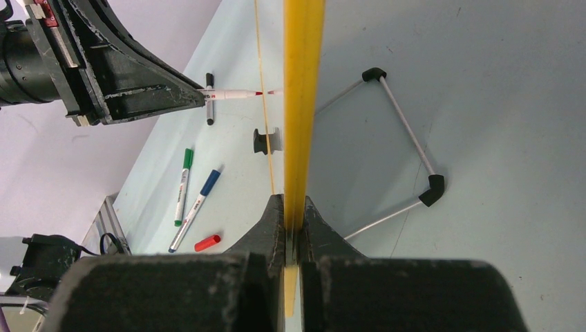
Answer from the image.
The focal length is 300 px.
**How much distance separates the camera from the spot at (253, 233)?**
Approx. 3.7 in.

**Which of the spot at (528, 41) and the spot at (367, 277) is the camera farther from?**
The spot at (528, 41).

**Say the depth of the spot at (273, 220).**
Approx. 4.1 in.

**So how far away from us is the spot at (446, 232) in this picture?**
Approx. 8.3 in.

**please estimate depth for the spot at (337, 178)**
Approx. 11.5 in.

